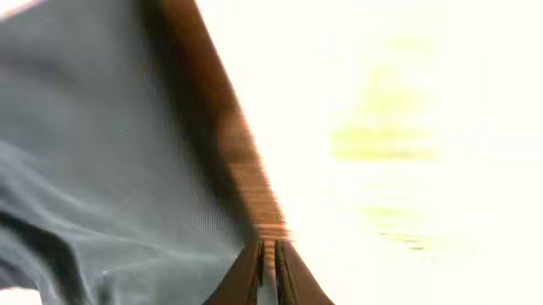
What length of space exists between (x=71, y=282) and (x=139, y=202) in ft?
0.47

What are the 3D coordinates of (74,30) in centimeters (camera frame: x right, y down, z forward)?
(-8.3, -5.1, 11.6)

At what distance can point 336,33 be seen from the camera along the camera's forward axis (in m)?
0.09

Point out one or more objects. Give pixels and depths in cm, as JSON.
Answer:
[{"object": "grey-looking cloth", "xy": [101, 169], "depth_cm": 15.4}]

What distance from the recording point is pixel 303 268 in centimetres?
7.0

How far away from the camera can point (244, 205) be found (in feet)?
0.43

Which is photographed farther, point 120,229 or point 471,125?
point 120,229

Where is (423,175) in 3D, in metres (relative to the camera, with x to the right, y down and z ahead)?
(0.056, 0.009, 0.099)

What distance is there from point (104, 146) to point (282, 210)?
100mm

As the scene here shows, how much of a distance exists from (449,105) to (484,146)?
19 millimetres

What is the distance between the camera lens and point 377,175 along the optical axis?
4.13 inches

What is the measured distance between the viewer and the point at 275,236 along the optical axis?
0.14m

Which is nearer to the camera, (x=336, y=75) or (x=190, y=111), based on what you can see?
(x=336, y=75)

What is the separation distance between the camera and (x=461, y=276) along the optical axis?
0.11 m

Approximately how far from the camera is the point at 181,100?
11.9 cm

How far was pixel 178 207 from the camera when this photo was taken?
145 mm

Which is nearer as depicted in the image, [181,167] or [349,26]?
[349,26]

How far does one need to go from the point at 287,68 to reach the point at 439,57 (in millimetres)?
48
